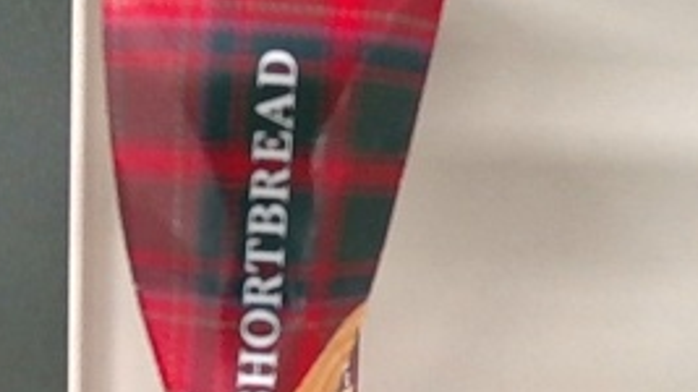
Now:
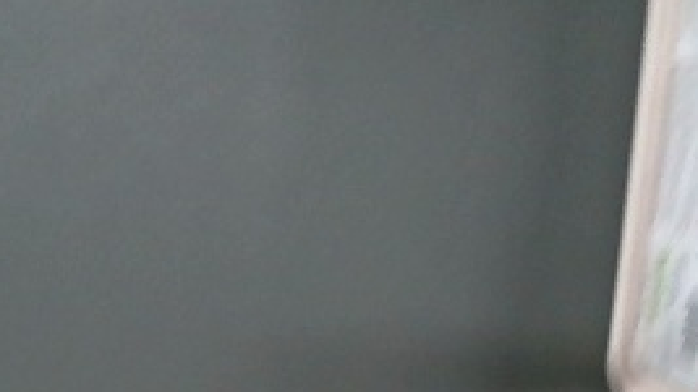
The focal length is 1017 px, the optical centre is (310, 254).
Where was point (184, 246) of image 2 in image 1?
out of view
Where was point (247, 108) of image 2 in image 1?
out of view
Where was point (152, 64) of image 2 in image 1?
out of view
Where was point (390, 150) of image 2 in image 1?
out of view
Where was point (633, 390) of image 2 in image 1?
out of view
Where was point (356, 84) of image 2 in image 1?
out of view
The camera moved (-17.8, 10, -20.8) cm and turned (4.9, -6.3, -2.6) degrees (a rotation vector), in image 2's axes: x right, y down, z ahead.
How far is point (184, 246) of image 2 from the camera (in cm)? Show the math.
Same point in image 1: out of view, so can't triangulate
Depth ≈ 47.3 cm
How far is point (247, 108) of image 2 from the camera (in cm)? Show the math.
Same point in image 1: out of view, so can't triangulate
Depth ≈ 46.7 cm
